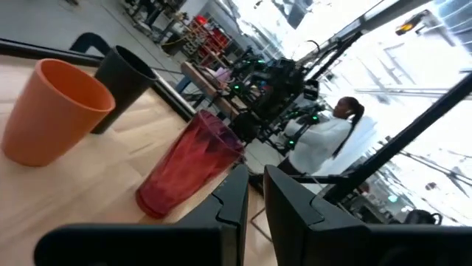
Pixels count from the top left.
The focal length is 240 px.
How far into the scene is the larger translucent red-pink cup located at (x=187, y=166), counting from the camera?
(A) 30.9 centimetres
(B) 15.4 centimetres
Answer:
(A)
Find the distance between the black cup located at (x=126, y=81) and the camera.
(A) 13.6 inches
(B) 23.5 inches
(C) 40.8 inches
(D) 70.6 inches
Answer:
(A)
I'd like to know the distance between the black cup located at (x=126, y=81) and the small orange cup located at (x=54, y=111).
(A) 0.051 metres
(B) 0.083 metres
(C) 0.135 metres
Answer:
(C)
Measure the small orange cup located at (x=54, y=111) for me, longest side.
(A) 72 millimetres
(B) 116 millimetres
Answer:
(B)
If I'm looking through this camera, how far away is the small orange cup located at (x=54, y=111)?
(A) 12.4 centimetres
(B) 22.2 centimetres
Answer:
(B)
